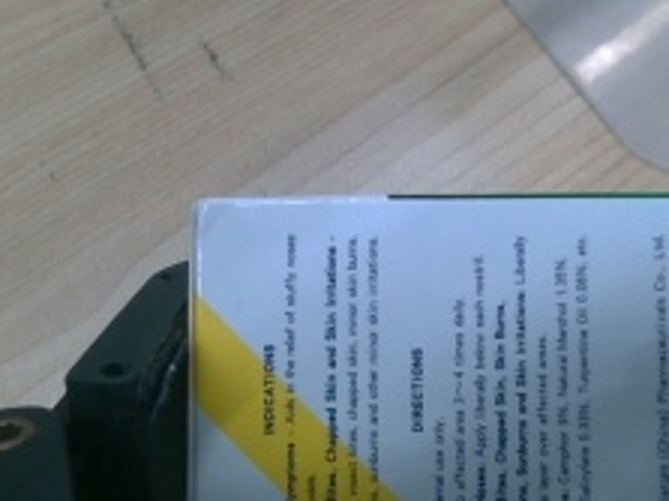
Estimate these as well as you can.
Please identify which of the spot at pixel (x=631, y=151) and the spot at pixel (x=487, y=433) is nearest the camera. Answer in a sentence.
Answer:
The spot at pixel (x=487, y=433) is nearer.
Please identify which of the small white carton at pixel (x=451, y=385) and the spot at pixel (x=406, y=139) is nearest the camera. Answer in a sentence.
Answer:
The small white carton at pixel (x=451, y=385) is nearer.
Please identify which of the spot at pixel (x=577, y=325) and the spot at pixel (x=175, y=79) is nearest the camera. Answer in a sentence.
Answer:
The spot at pixel (x=577, y=325) is nearer.
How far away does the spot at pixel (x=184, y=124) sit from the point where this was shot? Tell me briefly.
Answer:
Maybe 8.3 inches.
